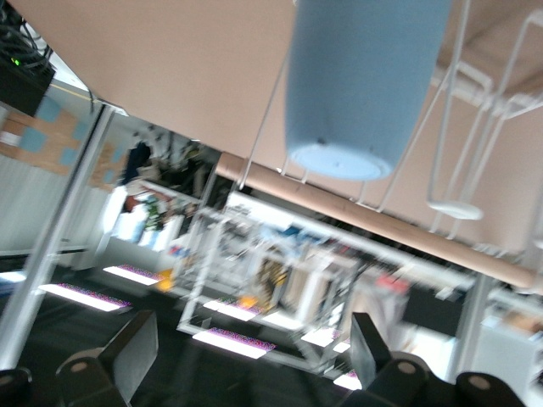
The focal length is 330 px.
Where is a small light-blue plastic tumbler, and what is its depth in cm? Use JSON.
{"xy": [367, 84], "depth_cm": 13.0}
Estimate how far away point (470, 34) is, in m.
0.256
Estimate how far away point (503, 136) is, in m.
0.381
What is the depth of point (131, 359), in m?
0.123
